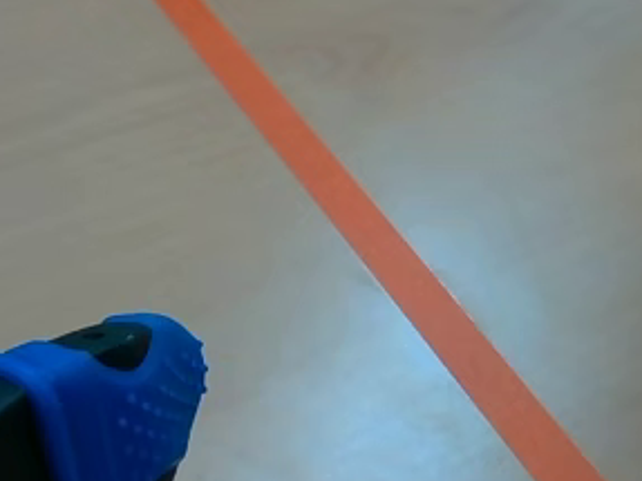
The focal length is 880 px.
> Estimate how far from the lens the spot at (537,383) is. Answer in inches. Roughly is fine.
approximately 11 in
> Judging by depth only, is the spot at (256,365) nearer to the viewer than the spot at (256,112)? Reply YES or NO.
YES
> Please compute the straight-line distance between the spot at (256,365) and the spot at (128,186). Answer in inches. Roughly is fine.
approximately 4 in
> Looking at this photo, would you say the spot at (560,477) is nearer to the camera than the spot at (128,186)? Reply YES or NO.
YES
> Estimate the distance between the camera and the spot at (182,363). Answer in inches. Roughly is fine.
approximately 4 in
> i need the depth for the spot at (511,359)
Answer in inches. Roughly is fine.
approximately 12 in
